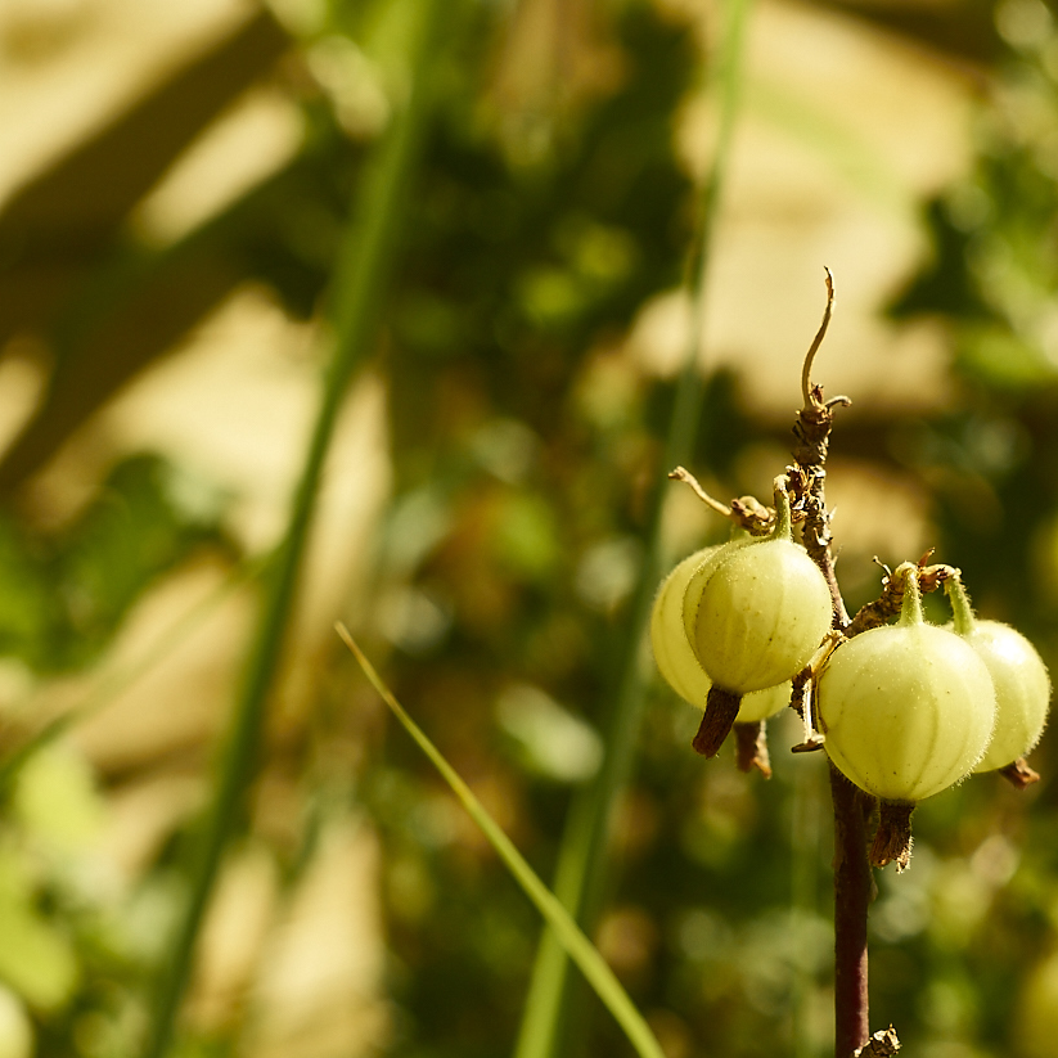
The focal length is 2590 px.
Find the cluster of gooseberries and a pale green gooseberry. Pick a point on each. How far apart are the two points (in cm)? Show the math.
Cluster of gooseberries: pixel (846, 670), depth ≈ 20.5 cm
Pale green gooseberry: pixel (905, 705), depth ≈ 20.2 cm
Offset in the image plane ≈ 0.5 cm
Depth offset = 20.5 - 20.2 = 0.3 cm
Total distance = sqrt(offset in the image plane^2 + depth offset^2) = sqrt(0.5^2 + 0.3^2) = 0.6 cm
